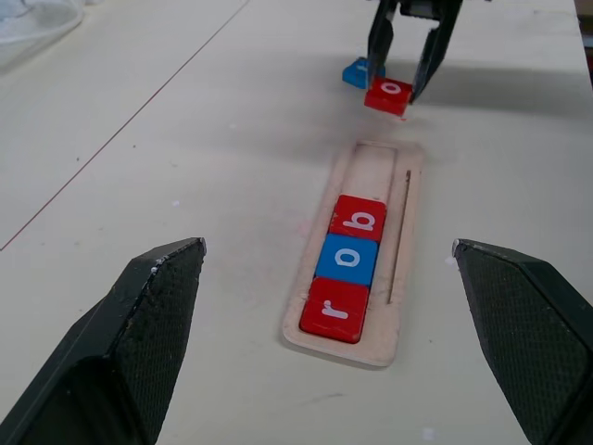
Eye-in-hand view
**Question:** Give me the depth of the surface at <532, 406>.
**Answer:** 69 mm.

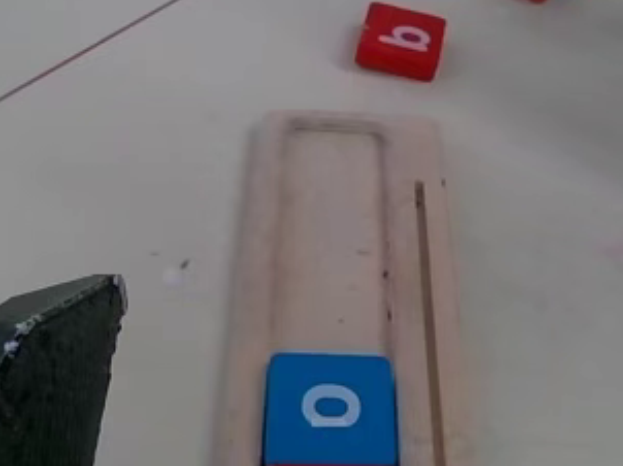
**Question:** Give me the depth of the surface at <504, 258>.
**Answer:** 228 mm.

